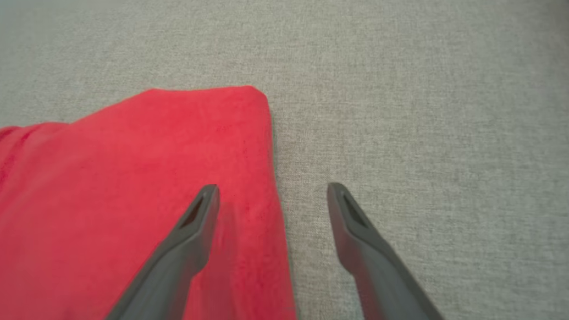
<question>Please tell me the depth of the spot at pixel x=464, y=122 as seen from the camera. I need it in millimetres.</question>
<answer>About 154 millimetres.</answer>
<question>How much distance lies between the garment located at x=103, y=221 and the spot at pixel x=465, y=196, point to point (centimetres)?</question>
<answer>About 18.2 centimetres.</answer>
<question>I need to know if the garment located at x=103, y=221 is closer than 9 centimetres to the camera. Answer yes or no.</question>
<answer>No.</answer>
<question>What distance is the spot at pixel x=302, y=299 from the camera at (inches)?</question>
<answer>About 4.9 inches.</answer>
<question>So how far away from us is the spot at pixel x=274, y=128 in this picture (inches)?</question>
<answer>About 6.4 inches.</answer>
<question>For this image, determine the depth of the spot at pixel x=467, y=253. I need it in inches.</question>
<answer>About 4.9 inches.</answer>
